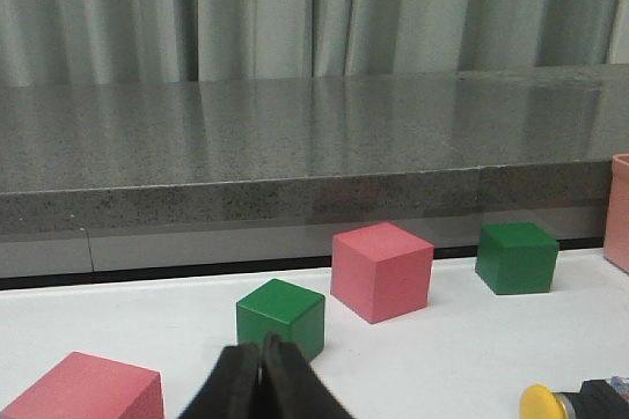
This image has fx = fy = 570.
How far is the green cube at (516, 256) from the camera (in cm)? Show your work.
True size ≈ 6.4 cm
Endpoints: (516, 223), (516, 293)
Apparent size = 293 - 223 = 70 px
Distance = focal length × true size / apparent size = 570 × 6.4 / 70 = 52.1 cm
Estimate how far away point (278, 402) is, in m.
0.089
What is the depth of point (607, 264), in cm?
55.4
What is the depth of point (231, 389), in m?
0.091
